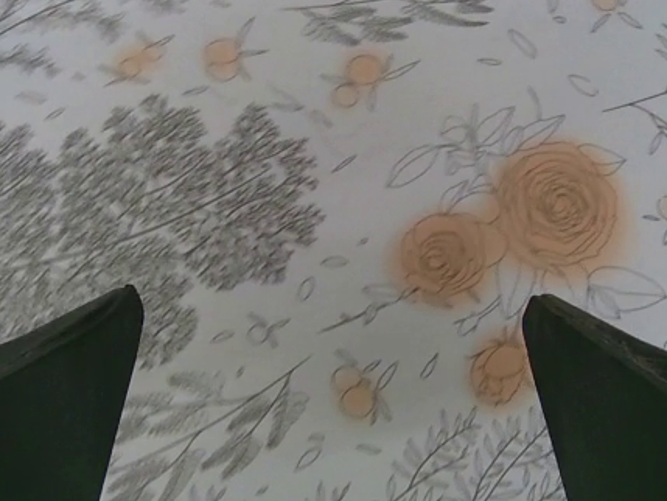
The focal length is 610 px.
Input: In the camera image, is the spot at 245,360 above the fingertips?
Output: No.
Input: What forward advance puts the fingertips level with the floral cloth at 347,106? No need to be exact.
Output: Looks like 80 mm.
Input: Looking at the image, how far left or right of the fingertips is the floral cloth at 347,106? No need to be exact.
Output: It's 4 mm right.
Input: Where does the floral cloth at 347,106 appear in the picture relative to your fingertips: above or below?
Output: In the picture, the floral cloth at 347,106 is above the fingertips.
